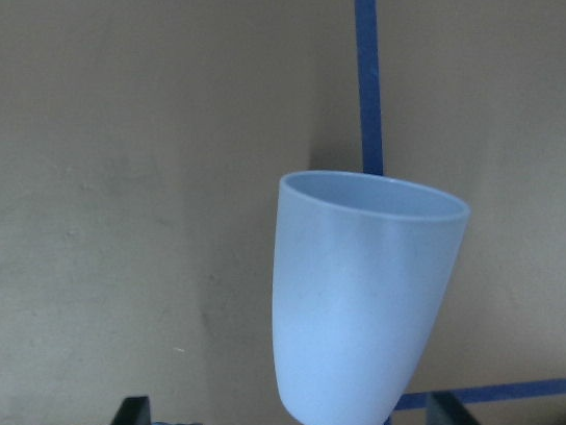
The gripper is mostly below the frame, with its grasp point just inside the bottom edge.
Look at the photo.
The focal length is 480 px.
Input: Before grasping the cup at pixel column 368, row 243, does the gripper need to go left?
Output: No
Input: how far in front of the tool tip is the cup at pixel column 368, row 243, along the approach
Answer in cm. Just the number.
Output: 2.5
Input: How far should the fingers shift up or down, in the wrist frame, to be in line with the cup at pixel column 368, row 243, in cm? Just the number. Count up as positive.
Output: 5.2
